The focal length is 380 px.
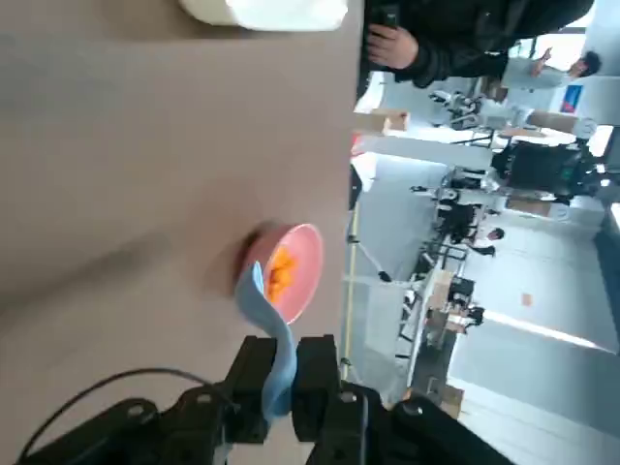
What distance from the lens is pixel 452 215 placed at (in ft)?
22.898

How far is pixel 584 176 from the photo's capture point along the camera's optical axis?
177.5cm

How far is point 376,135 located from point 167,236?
6.479 feet

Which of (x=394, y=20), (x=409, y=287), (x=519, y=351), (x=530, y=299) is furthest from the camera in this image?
(x=530, y=299)

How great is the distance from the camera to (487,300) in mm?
6632

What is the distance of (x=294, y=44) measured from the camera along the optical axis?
45.0 centimetres

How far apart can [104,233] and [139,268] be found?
0.049 metres

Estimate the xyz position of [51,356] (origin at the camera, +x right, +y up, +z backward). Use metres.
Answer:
(-0.192, -0.088, -0.273)

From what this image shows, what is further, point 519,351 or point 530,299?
point 530,299

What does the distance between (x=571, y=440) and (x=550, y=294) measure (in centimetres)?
293.0

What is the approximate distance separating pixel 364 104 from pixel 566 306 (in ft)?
20.220

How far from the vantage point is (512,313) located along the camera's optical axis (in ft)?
20.933

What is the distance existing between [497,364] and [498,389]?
48.1cm

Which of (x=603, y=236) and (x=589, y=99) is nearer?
(x=589, y=99)

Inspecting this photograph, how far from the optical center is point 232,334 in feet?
1.578

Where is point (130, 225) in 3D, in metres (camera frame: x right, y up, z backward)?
(-0.151, 0.009, -0.307)

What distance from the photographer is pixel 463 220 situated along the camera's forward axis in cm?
690.1

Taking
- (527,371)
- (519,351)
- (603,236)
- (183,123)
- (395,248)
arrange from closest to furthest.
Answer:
(183,123)
(395,248)
(527,371)
(519,351)
(603,236)

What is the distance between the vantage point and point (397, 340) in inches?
114.43

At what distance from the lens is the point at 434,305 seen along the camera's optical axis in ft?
8.580

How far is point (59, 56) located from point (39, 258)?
0.131 meters

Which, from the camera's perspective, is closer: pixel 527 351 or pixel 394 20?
pixel 394 20

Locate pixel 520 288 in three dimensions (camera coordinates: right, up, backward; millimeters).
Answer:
(3817, -952, -6843)
